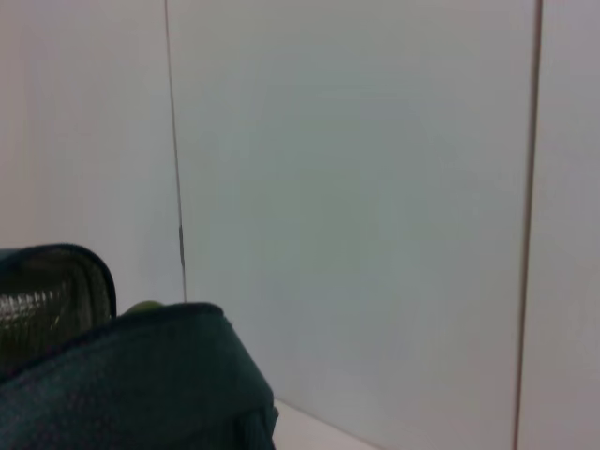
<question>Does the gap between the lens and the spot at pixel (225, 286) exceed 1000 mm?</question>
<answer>nope</answer>
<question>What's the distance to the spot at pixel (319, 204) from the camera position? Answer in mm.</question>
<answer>roughly 439 mm</answer>
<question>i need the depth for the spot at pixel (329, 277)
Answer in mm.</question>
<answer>roughly 446 mm</answer>
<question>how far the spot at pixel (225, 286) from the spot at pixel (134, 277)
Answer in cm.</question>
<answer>roughly 17.1 cm</answer>
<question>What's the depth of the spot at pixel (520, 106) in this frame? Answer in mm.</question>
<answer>roughly 320 mm</answer>
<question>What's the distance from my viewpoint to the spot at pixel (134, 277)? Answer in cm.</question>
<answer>roughly 66.2 cm</answer>
